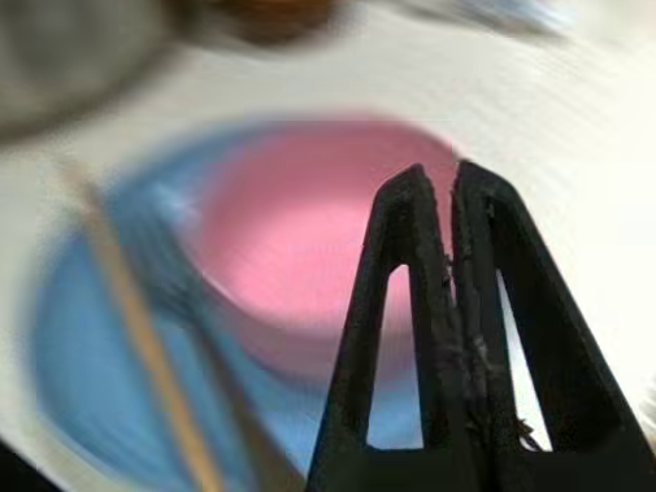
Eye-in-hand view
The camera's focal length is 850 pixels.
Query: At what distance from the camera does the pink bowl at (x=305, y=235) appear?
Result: 34.2 cm
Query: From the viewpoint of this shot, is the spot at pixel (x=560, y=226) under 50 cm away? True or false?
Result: true
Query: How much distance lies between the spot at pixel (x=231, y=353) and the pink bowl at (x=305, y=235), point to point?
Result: 5.5 cm
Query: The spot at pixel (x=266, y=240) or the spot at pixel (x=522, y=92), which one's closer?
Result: the spot at pixel (x=266, y=240)
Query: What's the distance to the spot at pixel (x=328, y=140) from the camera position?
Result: 34.4 cm
